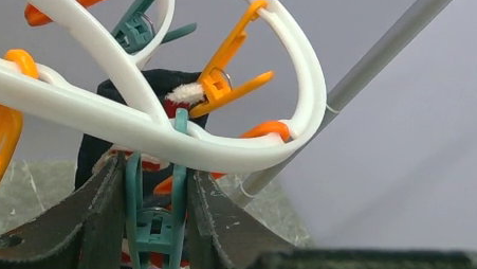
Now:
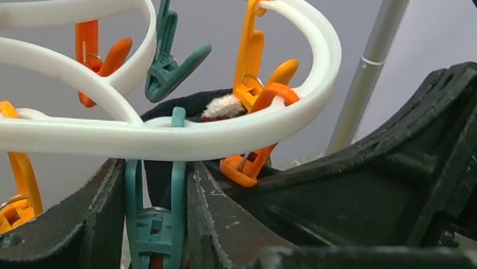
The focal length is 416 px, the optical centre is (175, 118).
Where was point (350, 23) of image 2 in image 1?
hidden
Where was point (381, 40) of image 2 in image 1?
[348, 93]
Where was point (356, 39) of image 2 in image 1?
hidden
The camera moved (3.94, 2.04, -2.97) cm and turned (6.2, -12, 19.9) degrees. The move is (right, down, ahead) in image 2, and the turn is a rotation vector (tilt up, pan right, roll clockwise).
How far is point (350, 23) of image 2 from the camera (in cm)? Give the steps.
Same point in image 1: hidden, so can't triangulate
Estimated depth ≈ 75.3 cm
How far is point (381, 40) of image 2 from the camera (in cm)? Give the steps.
Same point in image 1: (348, 93)
Lens distortion: small
Without the rotation = (348, 93) rotated by (-6.2, 12, -19.9) degrees = (444, 57)
Disparity in x = 444 - 381 = 63 px
Pixels from centre = 444 - 175 = 269 px
Depth = (focal length × move right - pixels from centre × move ahead) / disparity = (416 × 3.94 - 269 × (-2.97)) / 63 = (1639.04 - (-798.93)) / 63 = 2437.97 / 63 = 38.7 cm
